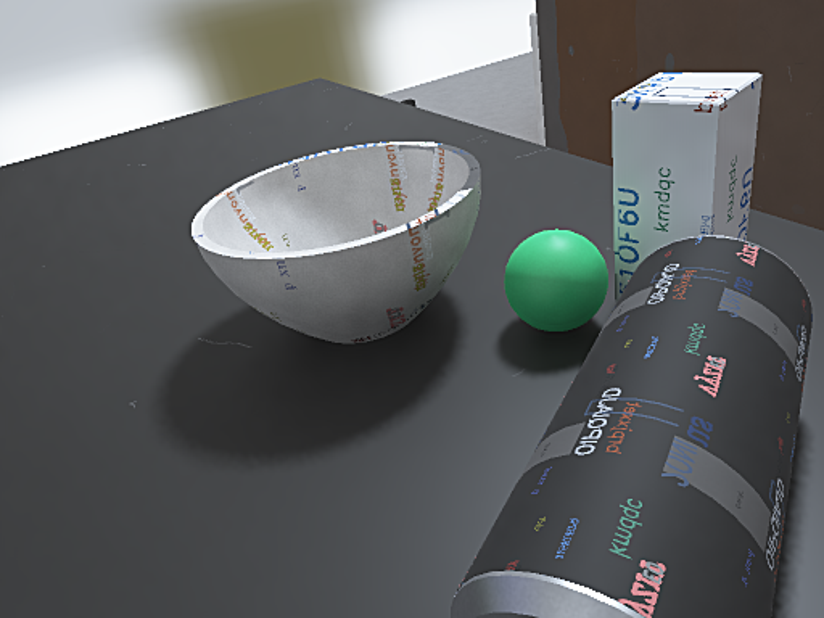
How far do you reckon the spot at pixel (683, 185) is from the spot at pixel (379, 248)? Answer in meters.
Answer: 0.11
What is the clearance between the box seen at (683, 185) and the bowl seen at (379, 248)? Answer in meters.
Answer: 0.05
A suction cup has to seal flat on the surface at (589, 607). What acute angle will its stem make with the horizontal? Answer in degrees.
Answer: 45
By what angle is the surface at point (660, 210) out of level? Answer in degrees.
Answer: 90
